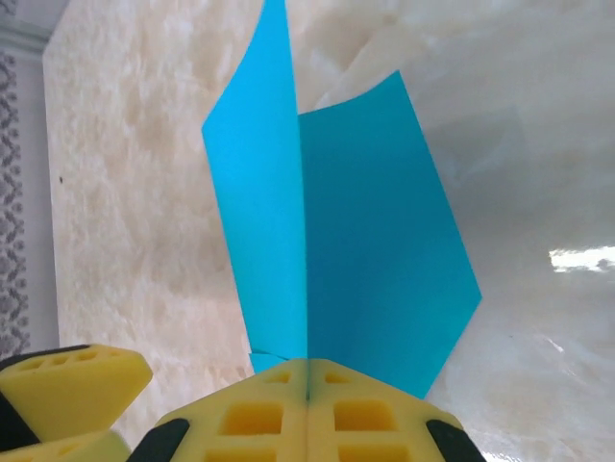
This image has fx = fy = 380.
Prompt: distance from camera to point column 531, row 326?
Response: 125 millimeters

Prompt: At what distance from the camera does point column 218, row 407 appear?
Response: 67 millimeters

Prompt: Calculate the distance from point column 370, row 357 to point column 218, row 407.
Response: 108 millimeters

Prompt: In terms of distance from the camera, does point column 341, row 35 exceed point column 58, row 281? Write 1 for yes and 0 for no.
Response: 0

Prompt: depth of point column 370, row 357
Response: 163 millimeters

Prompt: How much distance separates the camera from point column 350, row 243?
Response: 169 millimeters

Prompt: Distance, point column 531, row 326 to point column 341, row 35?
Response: 146 millimeters

